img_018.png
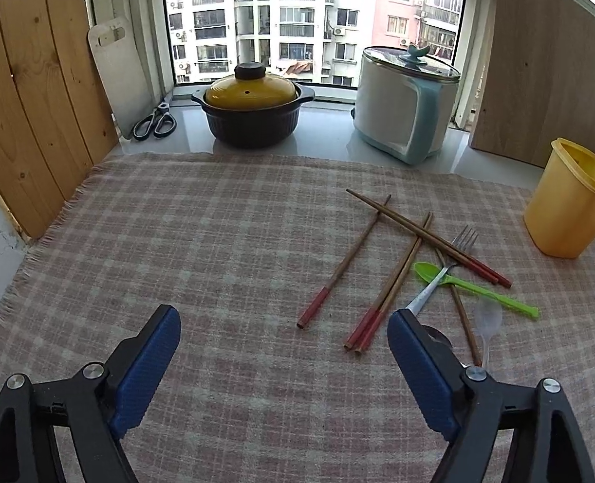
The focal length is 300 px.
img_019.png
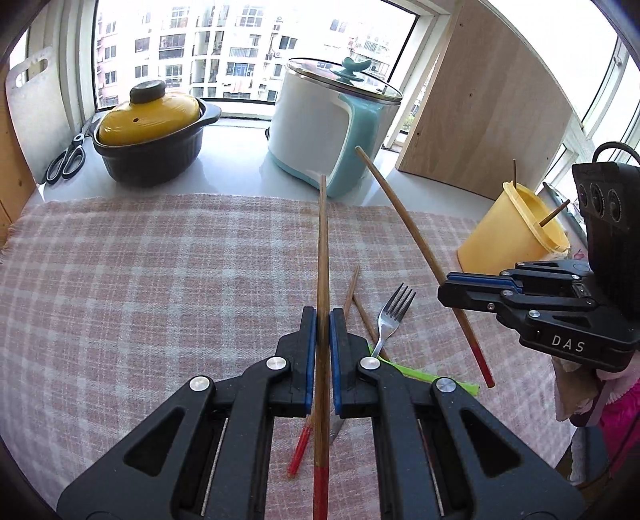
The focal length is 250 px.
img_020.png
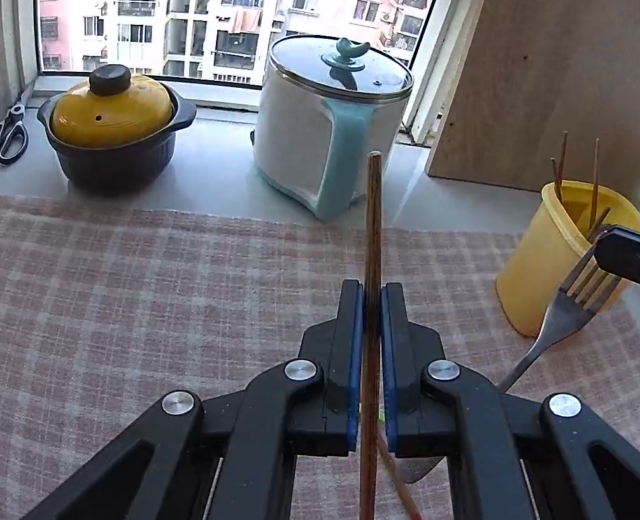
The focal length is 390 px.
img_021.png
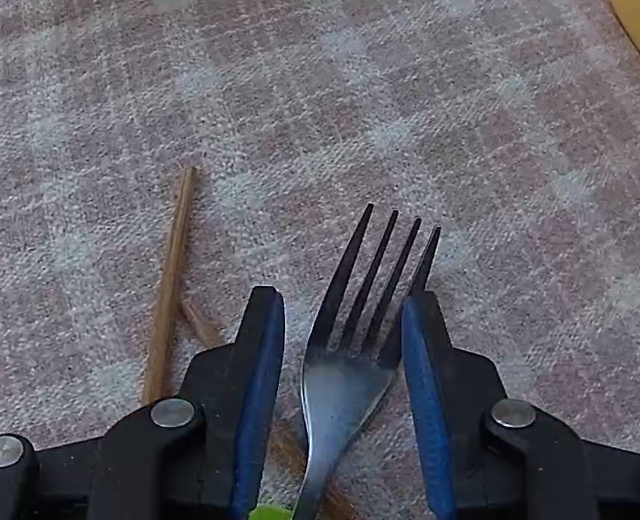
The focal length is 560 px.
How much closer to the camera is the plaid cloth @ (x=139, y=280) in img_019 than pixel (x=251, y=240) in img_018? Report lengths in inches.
5.6
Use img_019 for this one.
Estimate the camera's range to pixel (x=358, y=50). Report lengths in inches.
14.1
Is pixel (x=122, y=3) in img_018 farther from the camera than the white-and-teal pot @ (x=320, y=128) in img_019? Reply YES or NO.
YES
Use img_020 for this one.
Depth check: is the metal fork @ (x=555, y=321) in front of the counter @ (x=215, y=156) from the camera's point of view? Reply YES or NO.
YES
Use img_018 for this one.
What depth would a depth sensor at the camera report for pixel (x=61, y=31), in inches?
9.8
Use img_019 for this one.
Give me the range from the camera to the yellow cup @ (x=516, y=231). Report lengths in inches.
8.8
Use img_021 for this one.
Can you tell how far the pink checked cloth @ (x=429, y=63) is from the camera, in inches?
6.9
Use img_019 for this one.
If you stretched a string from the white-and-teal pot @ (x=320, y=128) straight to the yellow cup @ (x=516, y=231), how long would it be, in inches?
10.5
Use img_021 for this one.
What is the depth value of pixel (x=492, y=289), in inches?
6.1
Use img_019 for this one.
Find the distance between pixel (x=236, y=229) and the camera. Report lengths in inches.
10.0
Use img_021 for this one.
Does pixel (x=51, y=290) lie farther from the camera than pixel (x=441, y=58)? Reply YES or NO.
NO
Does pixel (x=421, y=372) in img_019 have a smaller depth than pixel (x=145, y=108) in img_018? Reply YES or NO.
YES
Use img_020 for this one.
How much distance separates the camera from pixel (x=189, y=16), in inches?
18.5
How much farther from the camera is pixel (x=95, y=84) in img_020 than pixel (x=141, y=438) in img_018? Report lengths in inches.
6.1
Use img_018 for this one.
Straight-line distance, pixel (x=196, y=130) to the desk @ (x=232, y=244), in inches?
11.6
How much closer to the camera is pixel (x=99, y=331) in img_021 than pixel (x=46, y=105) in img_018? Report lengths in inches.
5.3
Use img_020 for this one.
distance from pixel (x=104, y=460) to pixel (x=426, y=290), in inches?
14.7
